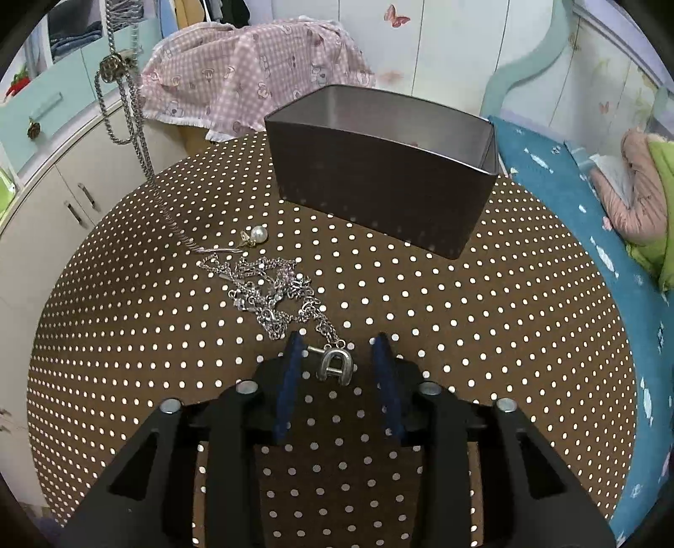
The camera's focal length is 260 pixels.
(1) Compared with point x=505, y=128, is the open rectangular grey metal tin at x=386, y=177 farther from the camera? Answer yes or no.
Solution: no
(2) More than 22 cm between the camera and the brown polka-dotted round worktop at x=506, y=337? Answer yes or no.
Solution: no
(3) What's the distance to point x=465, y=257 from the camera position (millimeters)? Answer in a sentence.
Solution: Point x=465, y=257 has a depth from the camera of 160 mm.
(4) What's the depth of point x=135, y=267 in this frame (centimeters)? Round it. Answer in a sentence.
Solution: The z-distance from the camera to point x=135, y=267 is 16 cm.
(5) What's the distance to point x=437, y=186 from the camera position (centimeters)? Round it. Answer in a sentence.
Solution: The distance from the camera to point x=437, y=186 is 12 cm.
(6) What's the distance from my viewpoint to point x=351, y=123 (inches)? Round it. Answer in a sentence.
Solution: The distance between the lens and point x=351, y=123 is 8 in.
